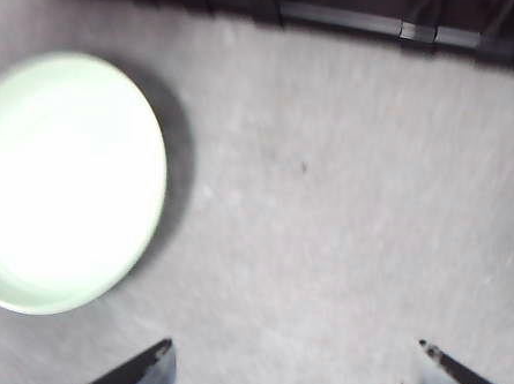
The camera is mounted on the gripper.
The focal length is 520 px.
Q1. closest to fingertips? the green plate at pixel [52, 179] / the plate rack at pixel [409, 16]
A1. The plate rack.

